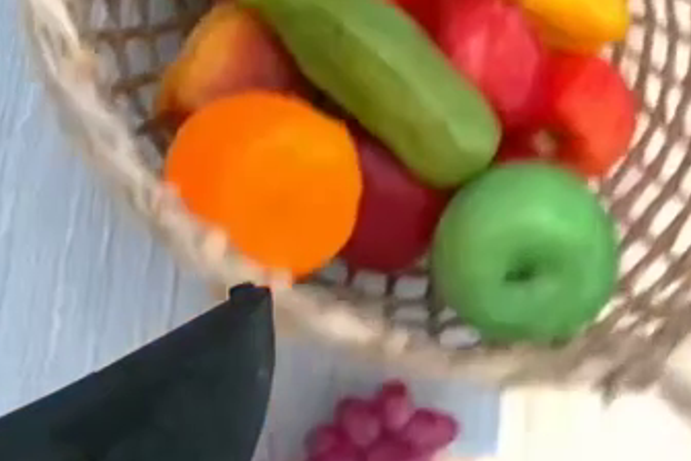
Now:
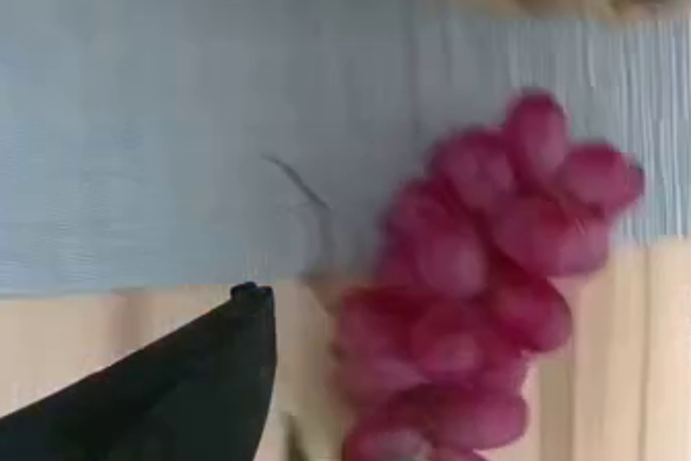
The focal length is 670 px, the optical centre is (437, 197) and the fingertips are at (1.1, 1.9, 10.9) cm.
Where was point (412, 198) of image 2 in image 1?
[322, 434]
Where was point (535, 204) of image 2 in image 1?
[390, 446]
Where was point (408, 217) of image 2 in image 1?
[320, 452]
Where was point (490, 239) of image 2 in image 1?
out of view
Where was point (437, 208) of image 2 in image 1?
[336, 448]
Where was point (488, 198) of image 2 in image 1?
[365, 440]
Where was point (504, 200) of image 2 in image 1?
[373, 443]
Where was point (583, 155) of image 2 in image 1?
[421, 413]
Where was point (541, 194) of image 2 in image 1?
[394, 440]
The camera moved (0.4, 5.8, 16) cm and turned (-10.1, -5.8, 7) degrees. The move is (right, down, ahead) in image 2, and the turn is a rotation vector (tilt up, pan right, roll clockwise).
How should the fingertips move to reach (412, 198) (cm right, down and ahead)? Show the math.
Match in image 1: (322, 434)
Lens distortion: small
With the camera's turn undone = (322, 434) rotated by (10.1, 5.8, -7) degrees = (415, 314)
Parallax in y = 314 - 198 = 116 px
Pixels from centre = 314 - 197 = 117 px
Depth = (focal length × move down - pixels from centre × move ahead) / parallax = (670 × 5.8 - 117 × 16) / 116 = (3886 - 1872) / 116 = 2014 / 116 = 17.4 cm
Right of the camera = (x - centre x) × depth / focal length = (412 - 437) × 17.4 / 670 = -0.6 cm
Down from the camera = (y - centre y) × depth / focal length = (198 - 197) × 17.4 / 670 = 0.0 cm
Offset = (right, down, depth) - fingertips = (-0.6, 0.0, 17.4) - (1.1, 1.9, 10.9) = (-1.7, -1.9, 6.5) cm
If I closed now, would that point be between the fingertips? no
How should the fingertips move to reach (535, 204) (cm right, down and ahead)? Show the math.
Match in image 1: (390, 446)
Lens distortion: small
With the camera's turn undone = (390, 446) rotated by (10.1, 5.8, -7) degrees = (481, 318)
Parallax in y = 318 - 204 = 114 px
Pixels from centre = 318 - 197 = 121 px
Depth = (focal length × move down - pixels from centre × move ahead) / parallax = (670 × 5.8 - 121 × 16) / 114 = (3886 - 1936) / 114 = 1950 / 114 = 17.1 cm
Right of the camera = (x - centre x) × depth / focal length = (535 - 437) × 17.1 / 670 = 2.5 cm
Down from the camera = (y - centre y) × depth / focal length = (204 - 197) × 17.1 / 670 = 0.2 cm
Offset = (right, down, depth) - fingertips = (2.5, 0.2, 17.1) - (1.1, 1.9, 10.9) = (1.4, -1.7, 6.2) cm
If I closed now, would that point be between the fingertips? no
